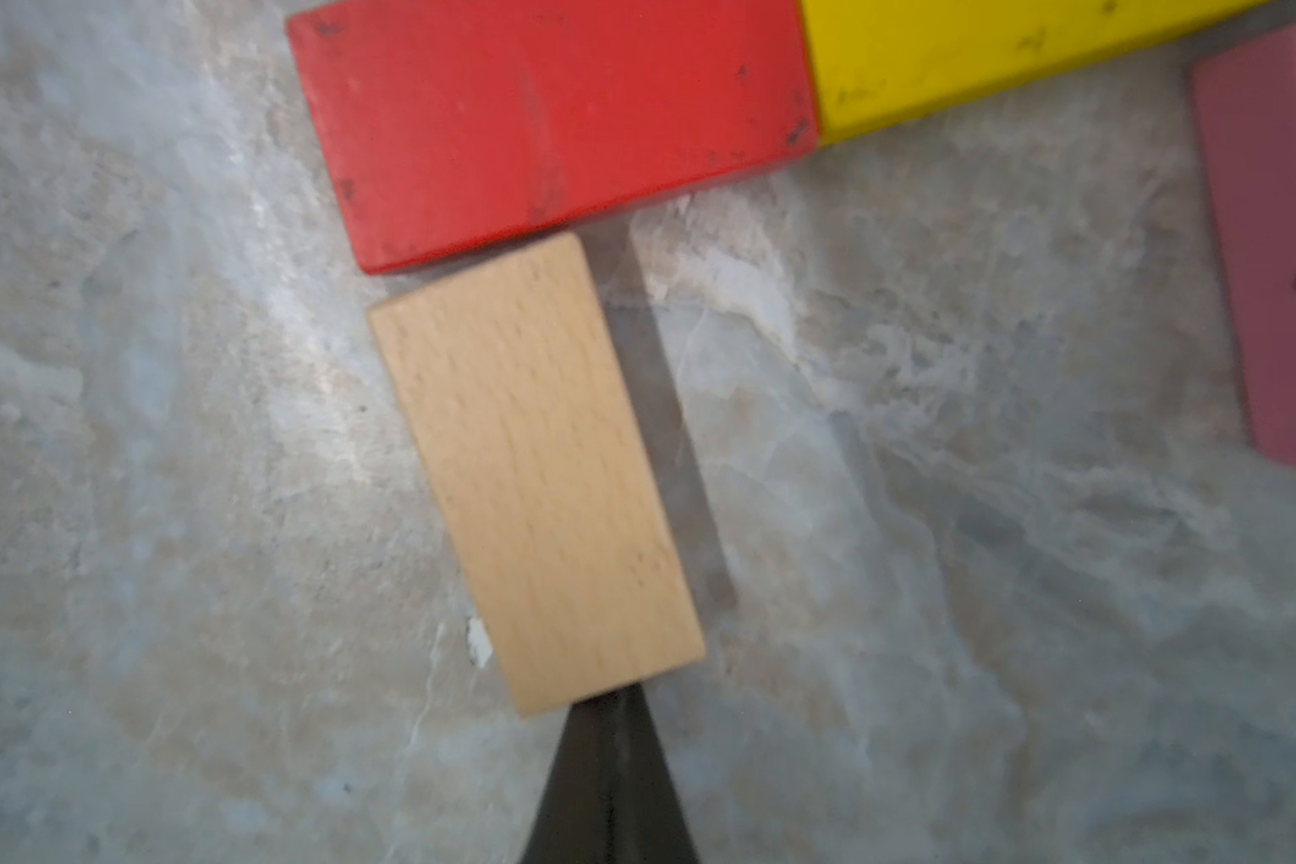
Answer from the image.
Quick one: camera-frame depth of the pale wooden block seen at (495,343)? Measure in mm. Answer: 74 mm.
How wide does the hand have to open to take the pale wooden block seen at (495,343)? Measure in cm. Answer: 2.8 cm.
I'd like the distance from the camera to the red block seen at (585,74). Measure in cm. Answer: 7.0 cm.
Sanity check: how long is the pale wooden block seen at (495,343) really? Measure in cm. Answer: 5.7 cm.
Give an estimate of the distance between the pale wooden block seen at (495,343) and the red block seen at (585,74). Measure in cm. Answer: 3.3 cm.
